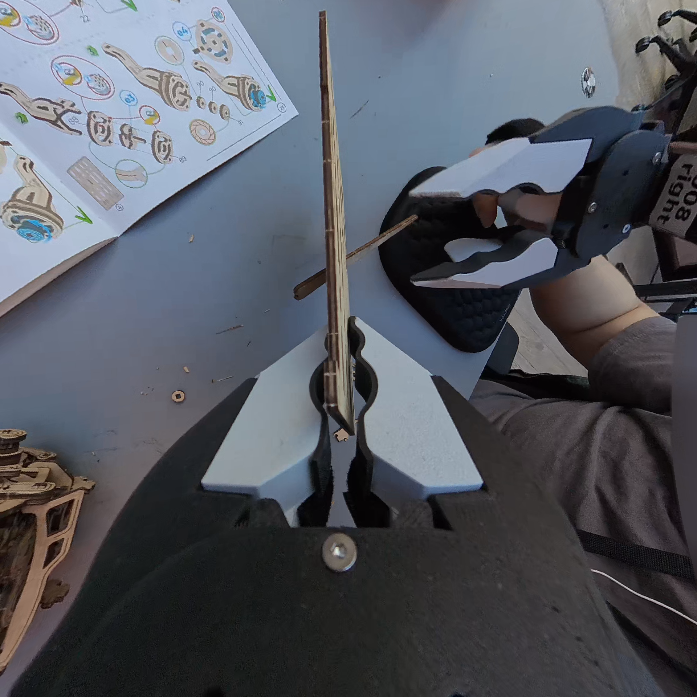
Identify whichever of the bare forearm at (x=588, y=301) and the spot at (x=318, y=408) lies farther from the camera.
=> the bare forearm at (x=588, y=301)
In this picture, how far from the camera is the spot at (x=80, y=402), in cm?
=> approx. 17 cm
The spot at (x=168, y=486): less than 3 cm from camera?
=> no
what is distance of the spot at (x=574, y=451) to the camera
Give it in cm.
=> approx. 30 cm
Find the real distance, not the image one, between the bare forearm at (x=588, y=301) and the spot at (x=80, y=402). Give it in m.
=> approx. 0.50 m
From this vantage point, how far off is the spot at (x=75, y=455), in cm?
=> approx. 17 cm
